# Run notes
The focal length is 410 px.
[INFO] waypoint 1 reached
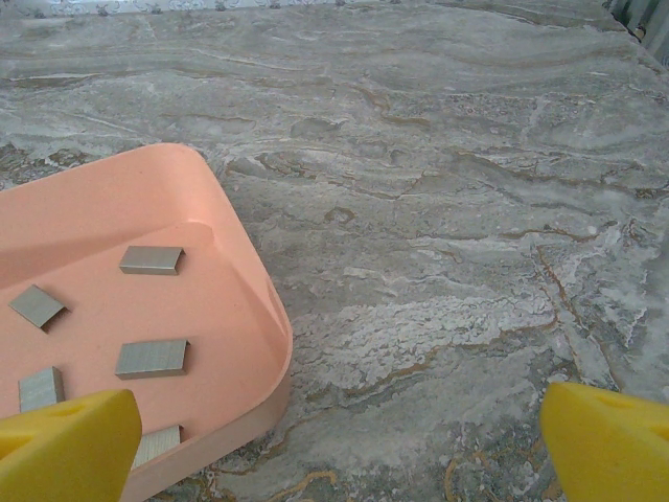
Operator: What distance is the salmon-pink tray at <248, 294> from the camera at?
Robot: I'd estimate 179 mm.
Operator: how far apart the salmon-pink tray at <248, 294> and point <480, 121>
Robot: Around 182 mm.
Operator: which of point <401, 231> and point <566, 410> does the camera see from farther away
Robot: Point <401, 231> is the farther one.
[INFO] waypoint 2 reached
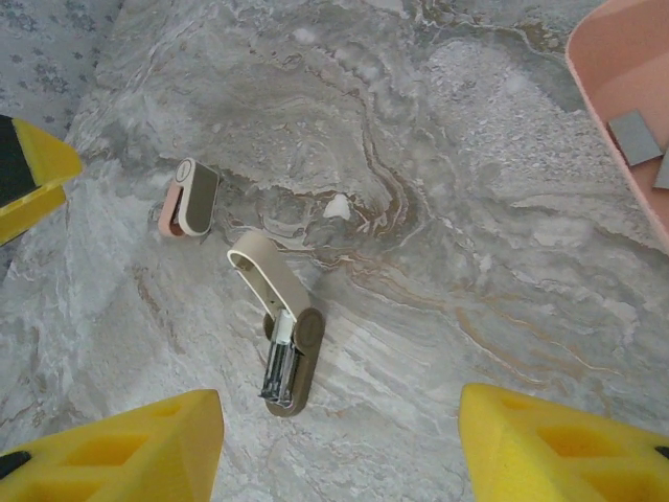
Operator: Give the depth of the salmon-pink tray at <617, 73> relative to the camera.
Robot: Depth: 196 mm.
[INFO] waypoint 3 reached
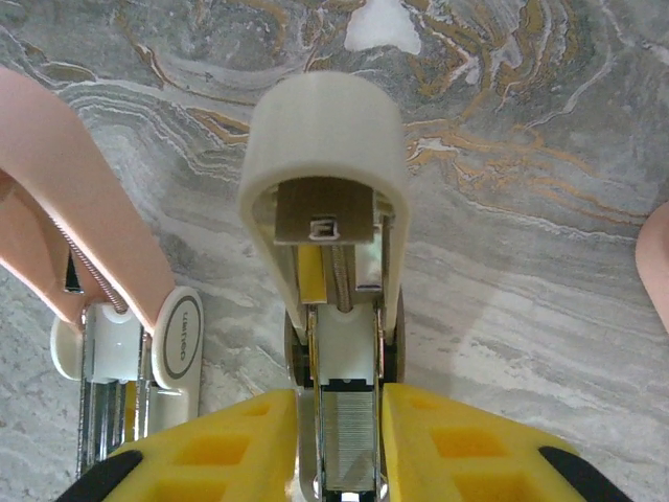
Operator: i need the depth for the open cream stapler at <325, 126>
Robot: The camera is 46 mm from the open cream stapler at <325, 126>.
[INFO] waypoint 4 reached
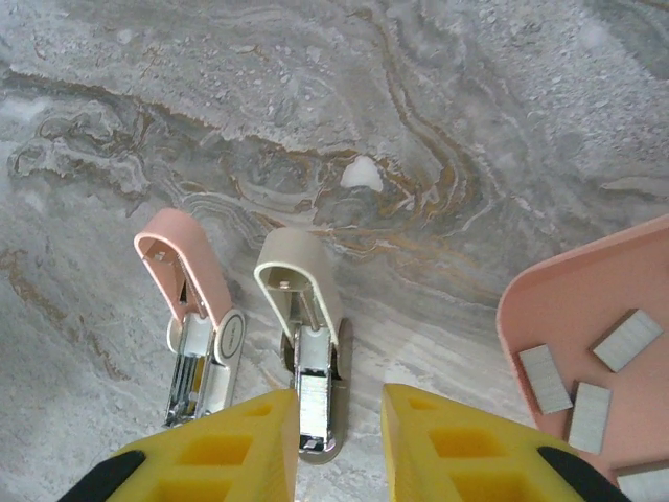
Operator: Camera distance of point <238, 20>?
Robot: About 236 mm from the camera.
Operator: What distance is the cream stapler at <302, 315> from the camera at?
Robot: About 170 mm from the camera.
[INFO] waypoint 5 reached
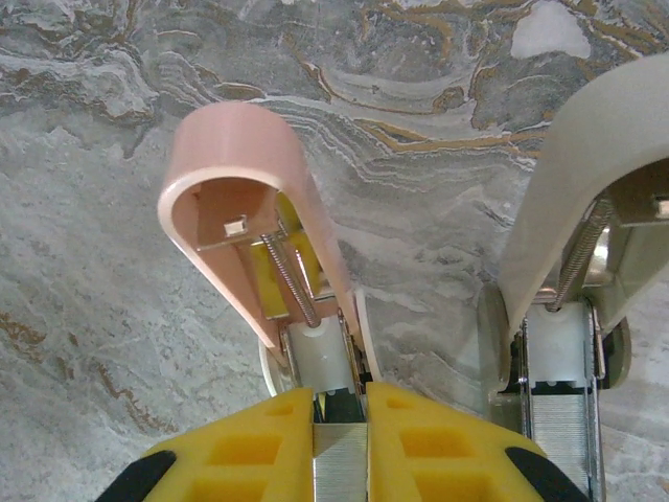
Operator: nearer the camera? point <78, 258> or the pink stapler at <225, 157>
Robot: The pink stapler at <225, 157> is closer to the camera.
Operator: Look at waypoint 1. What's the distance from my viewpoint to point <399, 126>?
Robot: 257 mm, roughly.
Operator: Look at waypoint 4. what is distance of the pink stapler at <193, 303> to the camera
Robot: Depth: 185 mm.
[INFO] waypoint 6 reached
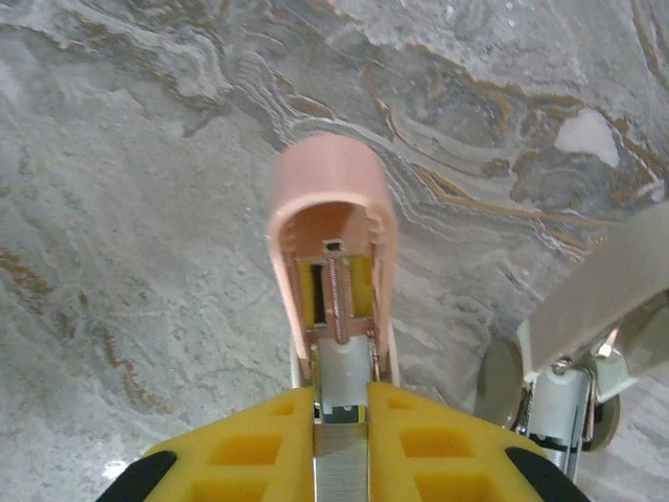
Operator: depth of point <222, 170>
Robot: 135 mm from the camera.
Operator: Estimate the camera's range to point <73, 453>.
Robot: It's 123 mm away.
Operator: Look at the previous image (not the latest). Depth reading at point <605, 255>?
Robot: Roughly 79 mm from the viewpoint.
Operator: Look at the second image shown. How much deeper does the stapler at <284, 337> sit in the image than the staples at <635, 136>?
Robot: Around 55 mm, I think.
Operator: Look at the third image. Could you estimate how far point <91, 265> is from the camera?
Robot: Roughly 85 mm.
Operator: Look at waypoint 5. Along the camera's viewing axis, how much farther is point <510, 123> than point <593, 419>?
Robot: About 25 mm further away.
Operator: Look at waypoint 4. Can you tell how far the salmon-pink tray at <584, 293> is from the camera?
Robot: Somewhere near 174 mm.
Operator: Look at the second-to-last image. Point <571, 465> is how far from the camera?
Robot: It's roughly 94 mm from the lens.
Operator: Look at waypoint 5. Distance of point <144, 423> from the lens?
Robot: That's 127 mm.
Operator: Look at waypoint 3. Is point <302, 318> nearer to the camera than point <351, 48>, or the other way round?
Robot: That's point <302, 318>.
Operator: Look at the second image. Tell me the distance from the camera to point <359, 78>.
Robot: About 298 mm.
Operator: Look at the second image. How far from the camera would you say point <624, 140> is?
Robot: It's 184 mm away.
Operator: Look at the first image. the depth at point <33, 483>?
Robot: Around 64 mm.
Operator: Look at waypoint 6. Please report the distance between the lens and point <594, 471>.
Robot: 122 mm or so.
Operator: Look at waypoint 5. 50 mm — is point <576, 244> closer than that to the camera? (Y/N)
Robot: N.
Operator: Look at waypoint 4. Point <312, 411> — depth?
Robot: The depth is 176 mm.
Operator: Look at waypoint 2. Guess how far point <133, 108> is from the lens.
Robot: Roughly 497 mm from the viewpoint.
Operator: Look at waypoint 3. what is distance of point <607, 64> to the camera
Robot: The depth is 111 mm.
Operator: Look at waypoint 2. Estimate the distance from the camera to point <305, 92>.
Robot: About 327 mm.
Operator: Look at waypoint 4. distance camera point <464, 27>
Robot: 207 mm, roughly.
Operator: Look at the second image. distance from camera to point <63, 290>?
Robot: Roughly 451 mm.
